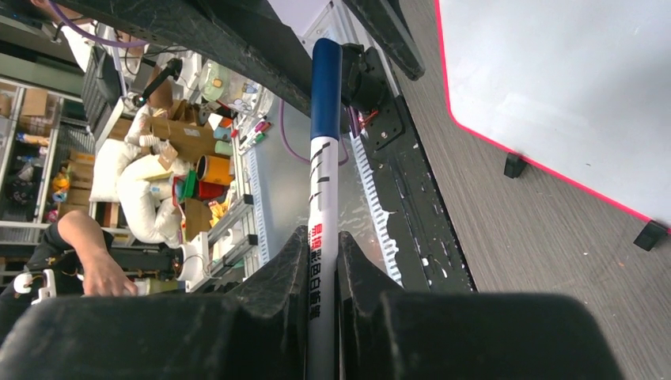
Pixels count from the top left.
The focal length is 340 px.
When you look at this picture and think about how far things are from the camera, which would you say is nearer, the point at <375, 285> or the point at <39, 157>?
The point at <375, 285>.
When you look at this picture and think about how far things are from the camera, which would you say is nearer, the point at <426, 93> or the point at <327, 22>?
The point at <426, 93>.
When you look at this picture and think about how far things are from the camera, which would you say is nearer, the point at <591, 114> or the point at <543, 225>?
The point at <591, 114>.
what is distance of the point at <539, 277> to the camera
(in inches)
Around 15 inches.
